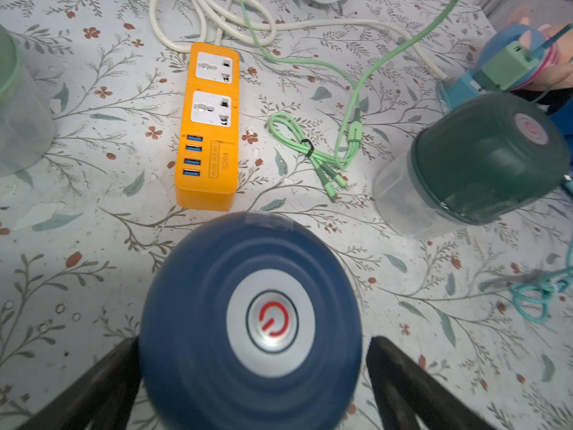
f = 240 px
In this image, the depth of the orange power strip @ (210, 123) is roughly 19.6 centimeters.
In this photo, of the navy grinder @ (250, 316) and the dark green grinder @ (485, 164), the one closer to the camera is the navy grinder.
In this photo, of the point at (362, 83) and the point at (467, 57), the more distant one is the point at (467, 57).
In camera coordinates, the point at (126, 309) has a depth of 15.4 centimeters.
